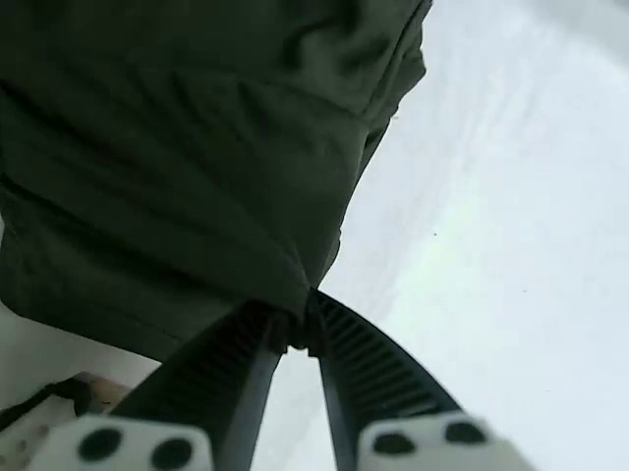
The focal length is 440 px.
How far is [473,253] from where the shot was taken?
0.204 m

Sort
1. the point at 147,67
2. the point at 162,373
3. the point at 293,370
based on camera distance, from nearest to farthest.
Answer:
the point at 162,373 < the point at 147,67 < the point at 293,370

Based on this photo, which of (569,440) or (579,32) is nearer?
(579,32)

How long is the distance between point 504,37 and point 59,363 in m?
0.232

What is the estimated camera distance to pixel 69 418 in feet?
0.619

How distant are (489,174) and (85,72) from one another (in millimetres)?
168

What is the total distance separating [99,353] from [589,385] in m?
0.238

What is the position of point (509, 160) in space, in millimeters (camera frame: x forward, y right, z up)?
(196, 81, 33)

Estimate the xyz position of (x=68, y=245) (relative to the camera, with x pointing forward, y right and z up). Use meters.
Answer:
(0.168, -0.097, -0.004)

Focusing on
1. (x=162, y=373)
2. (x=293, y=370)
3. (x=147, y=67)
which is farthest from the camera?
(x=293, y=370)

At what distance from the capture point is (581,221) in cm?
20.7

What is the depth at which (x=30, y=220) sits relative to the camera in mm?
168

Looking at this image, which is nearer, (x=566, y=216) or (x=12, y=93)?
(x=12, y=93)

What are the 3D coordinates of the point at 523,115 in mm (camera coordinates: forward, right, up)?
(193, 86, 52)

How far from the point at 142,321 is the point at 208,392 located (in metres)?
0.104

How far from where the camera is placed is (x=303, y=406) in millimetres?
210

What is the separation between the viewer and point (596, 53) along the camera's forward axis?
0.190m

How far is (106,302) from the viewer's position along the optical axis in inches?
6.90

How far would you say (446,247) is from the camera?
20.2 centimetres

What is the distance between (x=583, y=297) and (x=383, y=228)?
0.353 ft

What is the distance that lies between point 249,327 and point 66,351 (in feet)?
0.395

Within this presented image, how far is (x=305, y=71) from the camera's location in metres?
0.167

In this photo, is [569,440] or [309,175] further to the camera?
[569,440]
